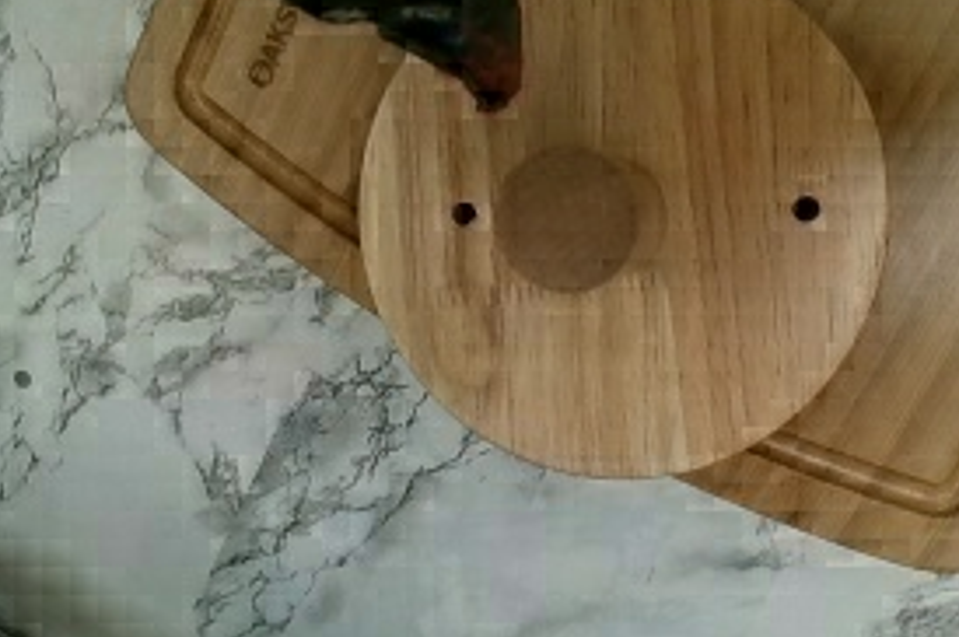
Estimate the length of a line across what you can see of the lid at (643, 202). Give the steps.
Physical size: about 14.2 cm
Edges: (428, 390), (829, 40)
Size in the image = sqrt((829 - 428)^2 + (390 - 40)^2) = 532 px
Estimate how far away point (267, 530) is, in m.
0.360
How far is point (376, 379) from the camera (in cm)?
34.8
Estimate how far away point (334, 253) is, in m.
0.328
